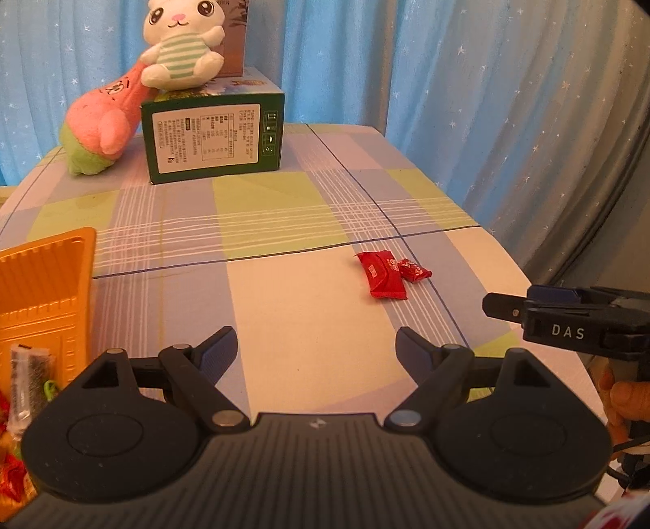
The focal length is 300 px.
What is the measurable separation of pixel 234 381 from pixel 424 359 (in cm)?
17.3

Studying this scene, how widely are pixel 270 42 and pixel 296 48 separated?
10.0 centimetres

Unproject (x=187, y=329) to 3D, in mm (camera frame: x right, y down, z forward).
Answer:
(-117, 64, 249)

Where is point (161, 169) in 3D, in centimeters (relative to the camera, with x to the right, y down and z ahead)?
(-22.4, -12.7, 38.5)

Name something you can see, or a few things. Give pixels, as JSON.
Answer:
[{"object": "orange basket", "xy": [49, 285]}]

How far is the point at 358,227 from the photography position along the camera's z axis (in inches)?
15.15

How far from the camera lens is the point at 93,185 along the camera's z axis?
37.7 centimetres

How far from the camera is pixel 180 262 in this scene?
0.302 meters

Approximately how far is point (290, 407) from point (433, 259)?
25.0cm

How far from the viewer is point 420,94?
27.46 inches

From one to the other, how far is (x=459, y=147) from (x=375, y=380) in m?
0.725

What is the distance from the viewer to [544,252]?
3.398 feet

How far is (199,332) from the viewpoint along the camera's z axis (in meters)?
0.250

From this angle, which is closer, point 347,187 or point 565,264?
point 347,187

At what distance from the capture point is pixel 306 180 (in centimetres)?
44.9

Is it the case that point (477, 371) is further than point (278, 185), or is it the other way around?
point (278, 185)

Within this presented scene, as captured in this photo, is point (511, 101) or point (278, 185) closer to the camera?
point (278, 185)

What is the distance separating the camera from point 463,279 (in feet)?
1.132
